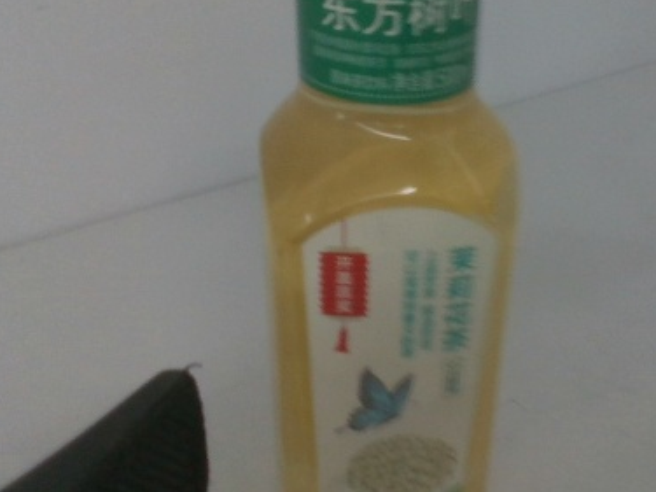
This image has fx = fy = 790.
[INFO] how much farther the point at (x=32, y=316) is than the point at (x=135, y=456) (centimetres): 24.6
